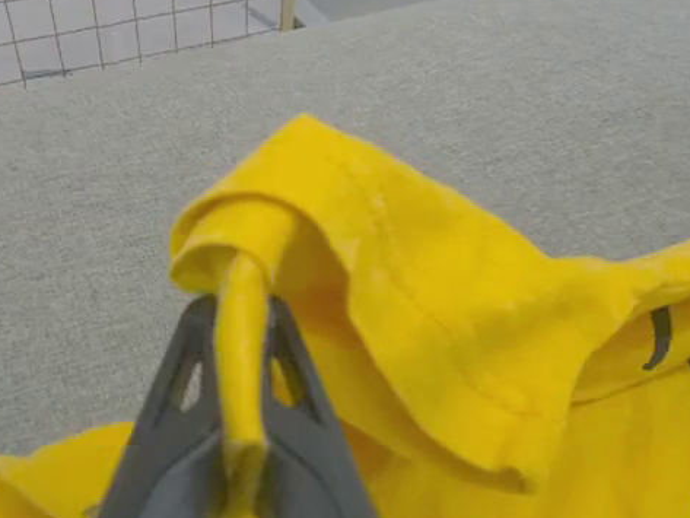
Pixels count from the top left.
Going straight from the surface at 597,60 to the surface at 152,317 covers 11.0 inches.
Along the camera's viewing axis, the surface at 193,104 is 13.1 inches out.
The camera depth at the surface at 482,266 is 5.5 inches.
The surface at 610,248 has a depth from the camera of 11.2 inches.
The picture puts the surface at 15,294 at a depth of 9.2 inches.
The picture puts the surface at 53,413 at a depth of 8.0 inches.
Of the surface at 152,317 and the surface at 597,60, the one nearer the lens is the surface at 152,317.
